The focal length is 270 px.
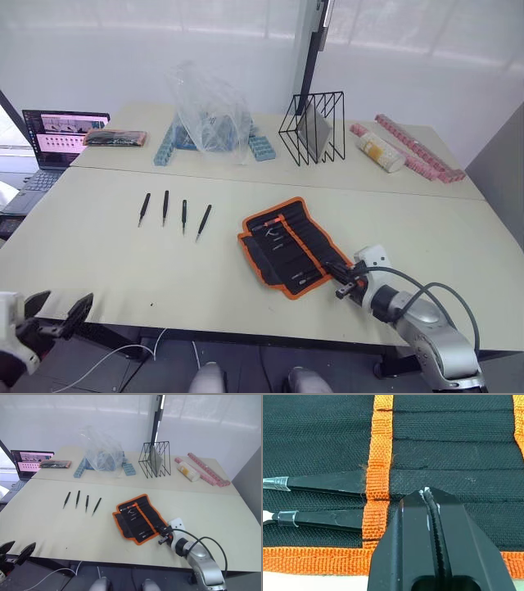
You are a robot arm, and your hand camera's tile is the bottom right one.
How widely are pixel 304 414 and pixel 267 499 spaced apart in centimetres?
5.1

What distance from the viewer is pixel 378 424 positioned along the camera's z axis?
13.0 centimetres

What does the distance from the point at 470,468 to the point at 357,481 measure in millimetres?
50

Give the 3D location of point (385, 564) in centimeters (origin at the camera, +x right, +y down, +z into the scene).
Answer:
(-0.2, 1.7, 6.3)

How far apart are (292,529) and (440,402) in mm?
94

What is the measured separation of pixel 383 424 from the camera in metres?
0.130

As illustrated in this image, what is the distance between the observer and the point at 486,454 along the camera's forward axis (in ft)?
0.393

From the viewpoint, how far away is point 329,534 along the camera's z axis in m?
0.108

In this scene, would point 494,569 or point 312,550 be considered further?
point 312,550

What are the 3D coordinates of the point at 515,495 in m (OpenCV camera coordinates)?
(0.050, 0.001, 0.106)

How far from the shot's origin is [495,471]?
4.48 inches

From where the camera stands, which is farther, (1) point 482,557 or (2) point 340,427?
(2) point 340,427

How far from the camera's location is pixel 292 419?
140 millimetres

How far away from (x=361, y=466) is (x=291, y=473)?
3.3cm

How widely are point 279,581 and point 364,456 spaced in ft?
0.205

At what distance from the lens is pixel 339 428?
0.441 feet

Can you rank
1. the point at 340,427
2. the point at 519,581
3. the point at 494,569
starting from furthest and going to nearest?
1. the point at 340,427
2. the point at 519,581
3. the point at 494,569

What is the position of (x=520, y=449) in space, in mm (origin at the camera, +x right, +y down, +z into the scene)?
(58, -20, 119)

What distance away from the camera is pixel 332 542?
0.106m

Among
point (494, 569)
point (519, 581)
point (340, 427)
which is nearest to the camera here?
point (494, 569)

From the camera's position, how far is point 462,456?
120 mm

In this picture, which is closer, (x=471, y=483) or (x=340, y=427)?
(x=471, y=483)

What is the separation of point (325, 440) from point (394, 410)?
1.53 inches
